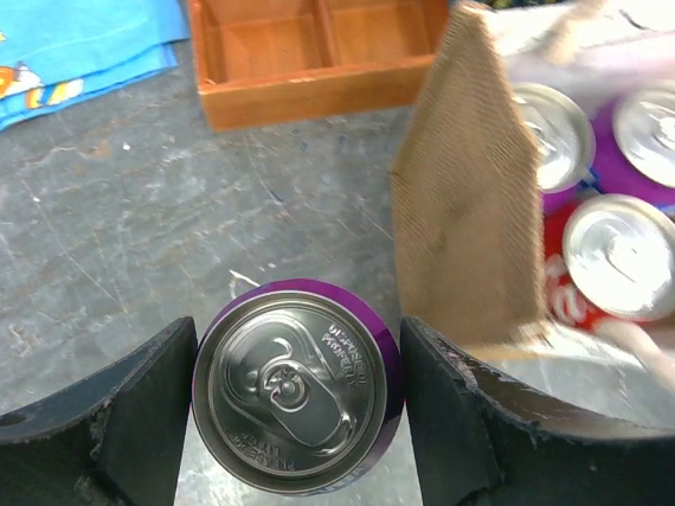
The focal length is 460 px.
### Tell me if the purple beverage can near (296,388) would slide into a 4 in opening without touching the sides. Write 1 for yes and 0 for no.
1

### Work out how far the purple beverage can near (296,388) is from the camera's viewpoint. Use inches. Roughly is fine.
5 in

